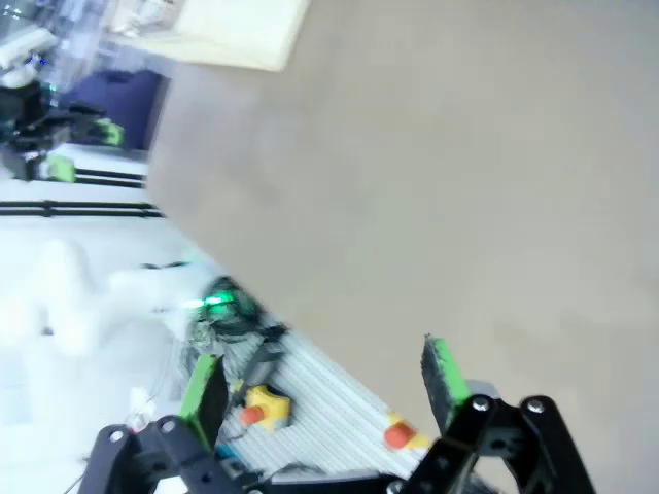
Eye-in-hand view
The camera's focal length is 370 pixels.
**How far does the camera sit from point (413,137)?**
42.0 centimetres

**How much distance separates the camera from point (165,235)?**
136.7 centimetres

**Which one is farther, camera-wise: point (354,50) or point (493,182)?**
point (354,50)

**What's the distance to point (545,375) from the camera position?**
32.3 centimetres

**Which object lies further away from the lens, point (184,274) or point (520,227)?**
point (184,274)

